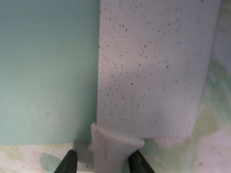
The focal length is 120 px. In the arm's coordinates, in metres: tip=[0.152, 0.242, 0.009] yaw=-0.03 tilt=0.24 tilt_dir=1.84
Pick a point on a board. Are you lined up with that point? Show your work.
Board: at (8, 56)
Spot straight below the gripper: (99, 152)
Gap right in the image ~ -0.060 m
Gap up in the image ~ 0.068 m
Image right, in the arm's axes = (cos(yaw), sin(yaw)) = (cos(-0.03), sin(-0.03)) = (1.000, -0.030)
Image up, in the arm's axes = (-sin(yaw), cos(yaw)) = (0.030, 1.000)
Move = gap right * image right + gap up * image up = -0.060 * (1.000, -0.030) + 0.068 * (0.030, 1.000) = (-0.058, 0.070) m
New position = tip + move = (0.152, 0.242) + (-0.058, 0.070) = (0.094, 0.312) m
Length of the move = sqrt((-0.058)**2 + 0.070**2) = 0.091 m
Lined up (within 0.02 m)? 0.091 >= 0.02, so no
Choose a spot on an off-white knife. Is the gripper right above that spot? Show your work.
Off-white knife: at (149, 56)
Spot straight below the gripper: (99, 152)
Gap right in the image ~ 0.031 m
Gap up in the image ~ 0.069 m
Image right, in the arm's axes = (cos(yaw), sin(yaw)) = (cos(-0.03), sin(-0.03)) = (1.000, -0.030)
Image up, in the arm's axes = (-sin(yaw), cos(yaw)) = (0.030, 1.000)
Move = gap right * image right + gap up * image up = 0.031 * (1.000, -0.030) + 0.069 * (0.030, 1.000) = (0.033, 0.068) m
New position = tip + move = (0.152, 0.242) + (0.033, 0.068) = (0.185, 0.310) m
Length of the move = sqrt(0.033**2 + 0.068**2) = 0.076 m
Lined up (within 0.02 m)? 0.076 >= 0.02, so no
